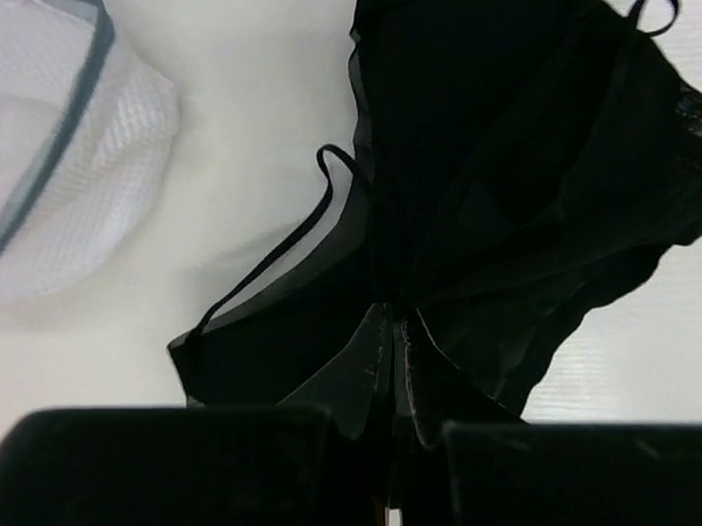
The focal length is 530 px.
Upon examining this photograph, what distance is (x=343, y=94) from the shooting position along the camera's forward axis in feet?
0.82

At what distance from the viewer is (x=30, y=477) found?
34 millimetres

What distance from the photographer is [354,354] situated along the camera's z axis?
0.10m

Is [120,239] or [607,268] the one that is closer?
[607,268]

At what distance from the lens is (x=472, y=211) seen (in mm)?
182

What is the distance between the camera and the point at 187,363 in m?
0.23

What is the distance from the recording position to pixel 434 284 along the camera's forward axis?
0.18 m

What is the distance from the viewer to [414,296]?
0.18 meters

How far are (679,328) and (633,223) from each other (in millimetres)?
87

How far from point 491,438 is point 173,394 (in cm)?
31.0

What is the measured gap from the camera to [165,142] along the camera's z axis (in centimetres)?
26.3

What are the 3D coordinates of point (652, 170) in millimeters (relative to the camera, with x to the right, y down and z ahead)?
(112, -34, 188)

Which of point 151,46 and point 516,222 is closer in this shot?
point 516,222

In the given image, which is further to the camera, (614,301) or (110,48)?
(614,301)

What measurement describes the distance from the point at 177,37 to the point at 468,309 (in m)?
0.19

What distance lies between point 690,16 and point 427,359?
207 mm

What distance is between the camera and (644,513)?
29 mm

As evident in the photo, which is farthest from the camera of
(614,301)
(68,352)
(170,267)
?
(68,352)

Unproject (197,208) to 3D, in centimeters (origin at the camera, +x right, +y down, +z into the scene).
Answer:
(-7.9, -2.8, 28.1)

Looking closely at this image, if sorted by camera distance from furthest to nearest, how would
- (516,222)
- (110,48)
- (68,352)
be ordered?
(68,352), (110,48), (516,222)

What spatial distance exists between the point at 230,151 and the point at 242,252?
0.170 ft

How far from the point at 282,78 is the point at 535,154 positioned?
0.425ft

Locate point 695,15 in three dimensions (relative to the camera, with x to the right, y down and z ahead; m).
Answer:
(0.144, -0.104, 0.208)
